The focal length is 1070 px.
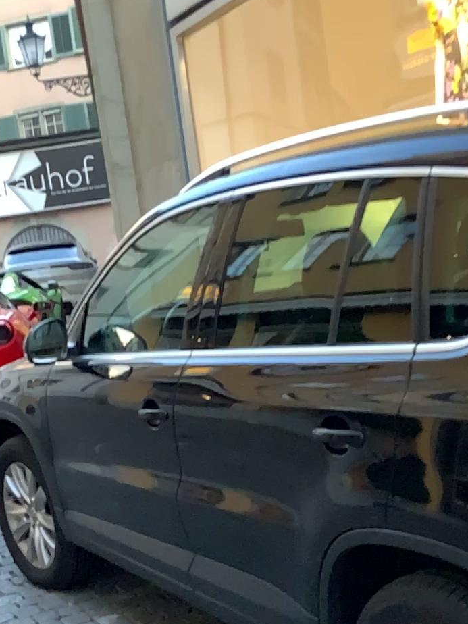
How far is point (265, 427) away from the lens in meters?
2.68

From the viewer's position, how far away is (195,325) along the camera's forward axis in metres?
3.08

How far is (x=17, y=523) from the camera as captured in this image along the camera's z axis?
4.43 meters

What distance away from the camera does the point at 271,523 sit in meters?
2.71

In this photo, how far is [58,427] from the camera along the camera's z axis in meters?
3.85

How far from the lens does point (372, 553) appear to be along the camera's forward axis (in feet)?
8.47

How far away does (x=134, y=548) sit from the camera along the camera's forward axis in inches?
138

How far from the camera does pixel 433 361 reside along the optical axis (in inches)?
89.5

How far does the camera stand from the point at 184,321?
3.10 metres
